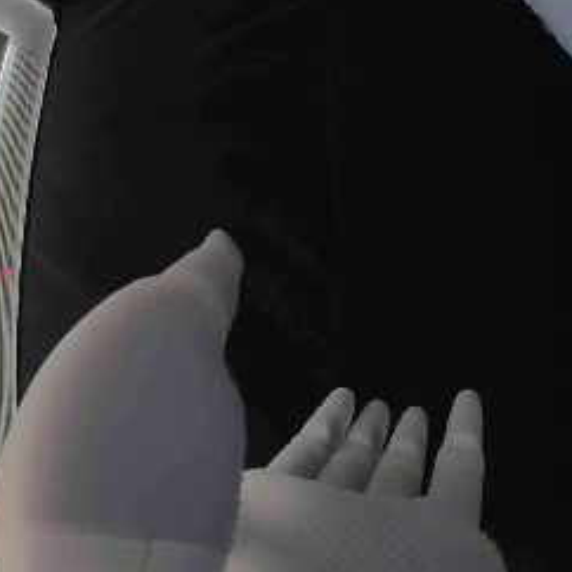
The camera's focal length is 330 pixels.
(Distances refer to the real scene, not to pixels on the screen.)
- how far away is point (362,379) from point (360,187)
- It's about 29.9 cm.
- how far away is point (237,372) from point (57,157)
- It's about 99.4 cm.
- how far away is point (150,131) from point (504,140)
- It's about 86.9 cm.
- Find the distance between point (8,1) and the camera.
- About 75.9 cm.
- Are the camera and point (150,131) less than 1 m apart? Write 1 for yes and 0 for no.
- 1
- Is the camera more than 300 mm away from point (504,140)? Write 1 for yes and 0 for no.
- 1
